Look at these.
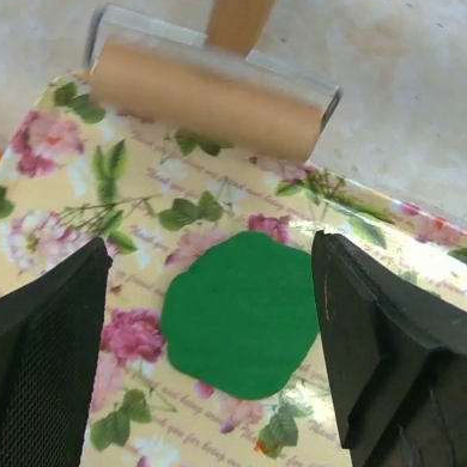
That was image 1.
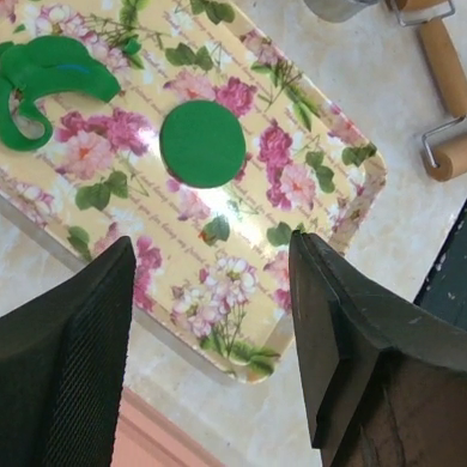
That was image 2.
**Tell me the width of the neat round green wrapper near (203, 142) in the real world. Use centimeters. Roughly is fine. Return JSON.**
{"result_cm": 6}

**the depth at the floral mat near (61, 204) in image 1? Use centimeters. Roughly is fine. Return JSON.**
{"result_cm": 31}

